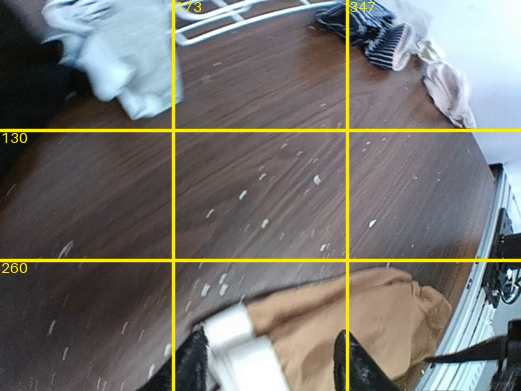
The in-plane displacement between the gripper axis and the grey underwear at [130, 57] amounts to 7.6 cm left and 10.7 cm up.
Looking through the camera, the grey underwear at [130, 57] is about 12.1 cm away.
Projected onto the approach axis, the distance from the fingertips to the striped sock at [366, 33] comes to 24.1 cm.
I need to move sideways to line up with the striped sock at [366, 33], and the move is 10.2 cm right.
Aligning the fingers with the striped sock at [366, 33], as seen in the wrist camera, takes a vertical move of 15.2 cm up.
